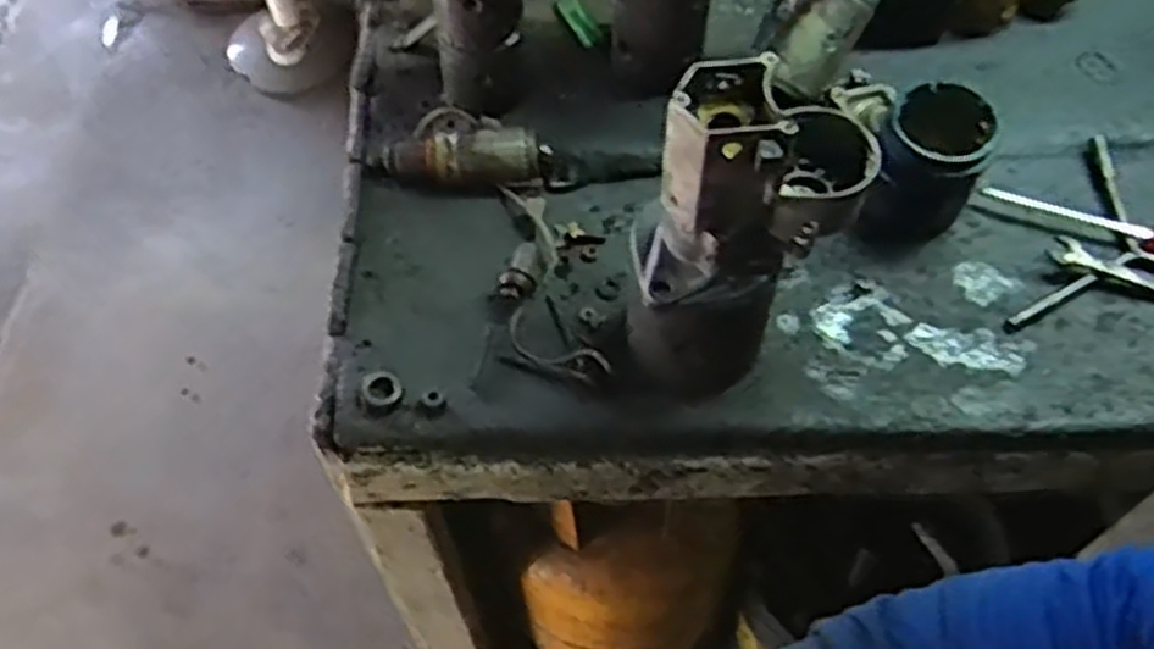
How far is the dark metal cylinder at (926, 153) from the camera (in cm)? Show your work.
Edges: (950, 82), (909, 243)
True size ≈ 14.2 cm
Apparent size = √((950 - 909)² + (243 - 82)²) = 166 px
Focal length ≈ 950 px
Distance from the camera = focal length · true size / apparent size = 950 · 14.2 / 166 = 81.3 cm
